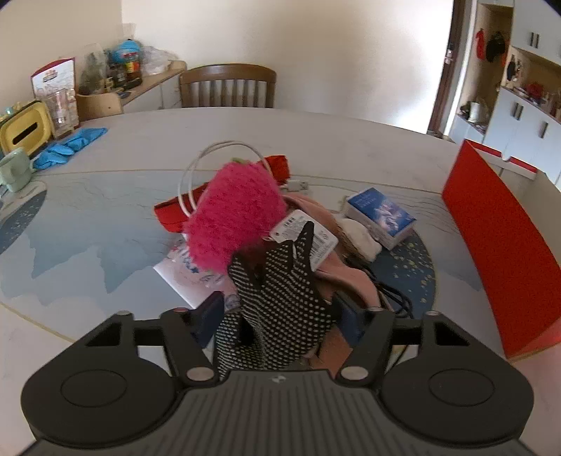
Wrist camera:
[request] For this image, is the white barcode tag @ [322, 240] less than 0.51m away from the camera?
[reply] yes
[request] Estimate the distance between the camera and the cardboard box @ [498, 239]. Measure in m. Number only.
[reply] 0.216
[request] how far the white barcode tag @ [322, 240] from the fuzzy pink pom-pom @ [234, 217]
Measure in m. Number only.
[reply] 0.075
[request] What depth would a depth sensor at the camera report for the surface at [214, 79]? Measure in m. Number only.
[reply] 1.041
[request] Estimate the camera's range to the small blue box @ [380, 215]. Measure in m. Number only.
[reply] 0.285
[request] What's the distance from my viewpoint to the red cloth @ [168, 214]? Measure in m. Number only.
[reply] 0.257
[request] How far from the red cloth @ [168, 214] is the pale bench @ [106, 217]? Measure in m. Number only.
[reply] 0.134
